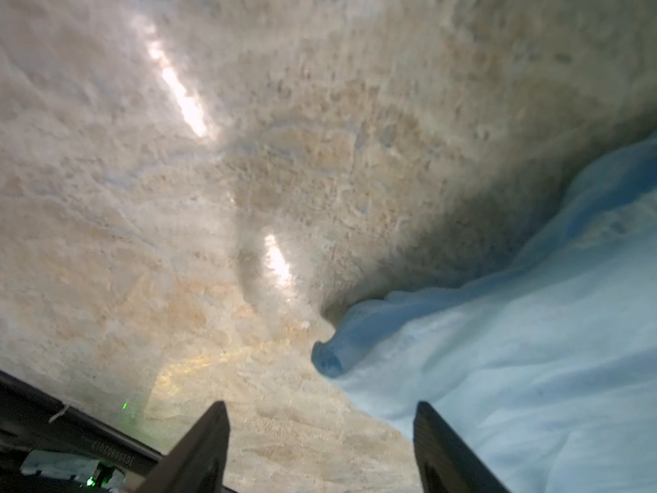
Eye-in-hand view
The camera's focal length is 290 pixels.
Q1. Depth order question: does the surface at (411, 409) come after the surface at (315, 240) going away from the camera? Return a boolean.
A1. True

Q2. For the log: distance between the surface at (451, 265) and the surface at (411, 409)? I need it in cm. Digits only.
A2. 7.0

Q3. distance from camera to the surface at (423, 437)? I need it in cm. Digits only.
A3. 8.6

Q4. What is the depth value of the surface at (634, 87)? I need it in cm. Digits only.
A4. 6.4

